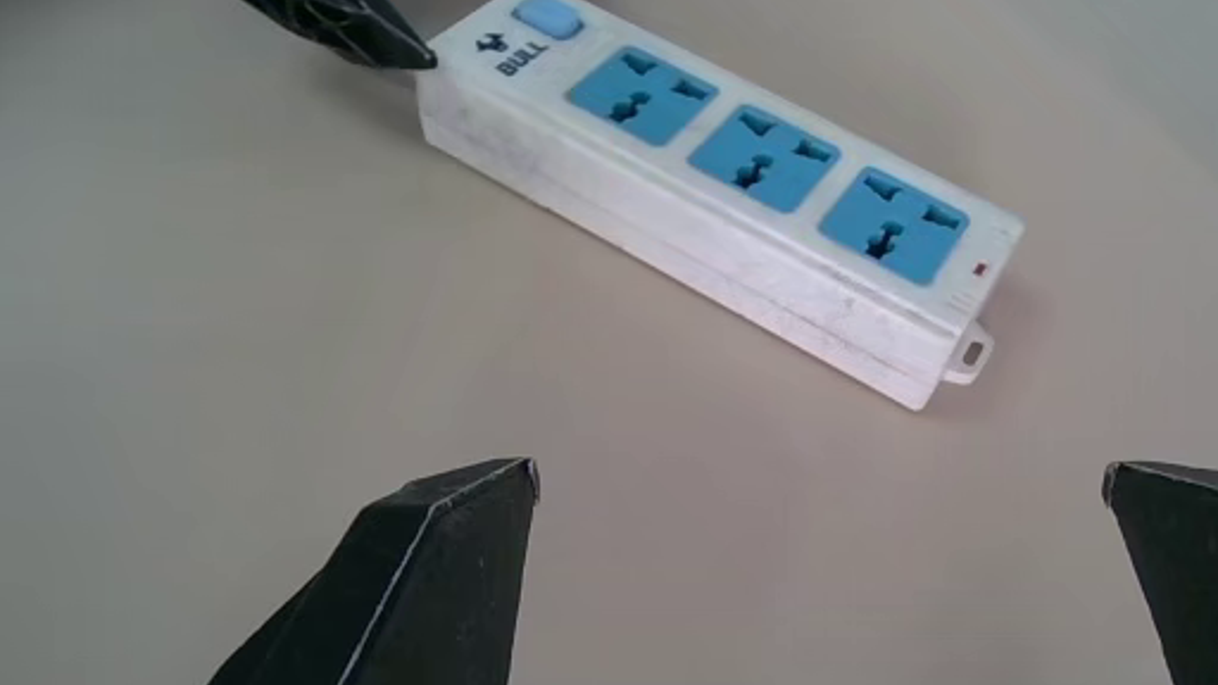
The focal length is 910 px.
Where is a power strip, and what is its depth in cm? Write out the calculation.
Location: (738, 191)
Edges: (446, 31), (975, 319)
Size in pixels = √((975 - 446)² + (319 - 31)²) = 602 px
True size ≈ 17.0 cm
Distance = focal length × true size / size in pixels = 910 × 17.0 / 602 = 25.7 cm
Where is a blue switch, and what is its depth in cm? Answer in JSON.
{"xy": [548, 13], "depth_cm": 27.0}
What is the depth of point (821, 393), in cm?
25.5
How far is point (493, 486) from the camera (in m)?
0.089
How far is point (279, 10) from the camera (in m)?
0.257
